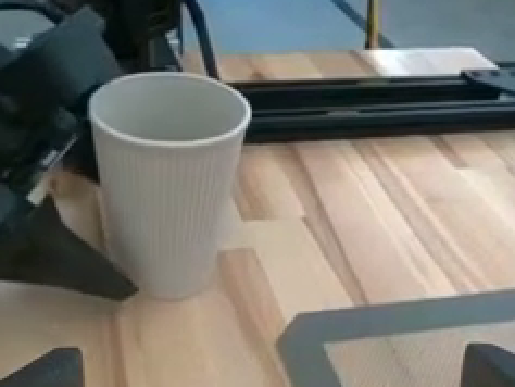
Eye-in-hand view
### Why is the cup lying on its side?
The cup isn't on its side; it is standing upright with its open rim facing up.

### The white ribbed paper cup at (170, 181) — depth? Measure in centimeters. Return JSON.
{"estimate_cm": 35.5}

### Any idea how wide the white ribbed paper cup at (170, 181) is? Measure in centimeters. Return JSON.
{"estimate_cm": 7.0}

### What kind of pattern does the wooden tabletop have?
It is made of wood strips in varying light and darker brown tones, with the grain showing.

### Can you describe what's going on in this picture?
A pale cup stands on a wooden tabletop, with black mechanical parts close beside it on the left. A black frame or rail runs across the table behind it, and a gray outline marks an area in the lower right. The dark tips of a gripper show at the bottom corners.

